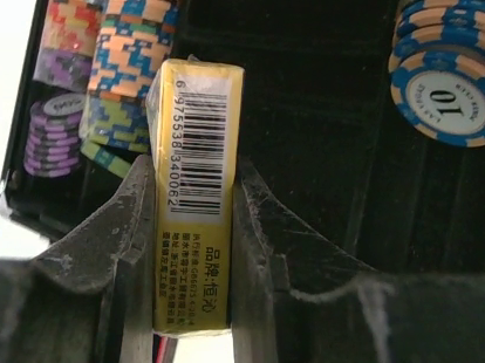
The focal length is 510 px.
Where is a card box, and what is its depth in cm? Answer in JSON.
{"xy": [200, 143], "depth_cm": 12.2}
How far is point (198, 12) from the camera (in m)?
0.246
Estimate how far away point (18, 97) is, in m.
0.289
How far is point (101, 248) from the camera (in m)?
0.081
